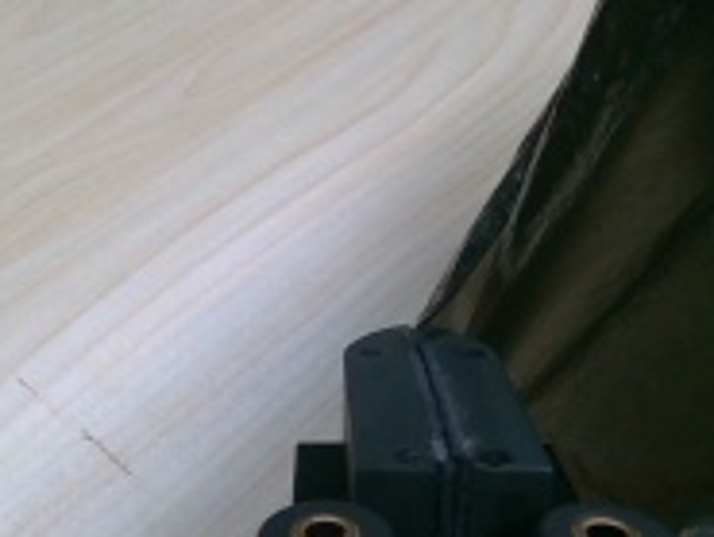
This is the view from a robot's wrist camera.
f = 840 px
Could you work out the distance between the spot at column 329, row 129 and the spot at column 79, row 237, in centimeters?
10.6 cm.
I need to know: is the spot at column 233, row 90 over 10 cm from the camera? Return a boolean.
True
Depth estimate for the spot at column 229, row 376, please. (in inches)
9.9 in.
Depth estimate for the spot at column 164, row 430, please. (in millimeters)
236 mm.
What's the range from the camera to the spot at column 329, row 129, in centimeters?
33.0 cm.
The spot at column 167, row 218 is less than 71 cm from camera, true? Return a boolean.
True
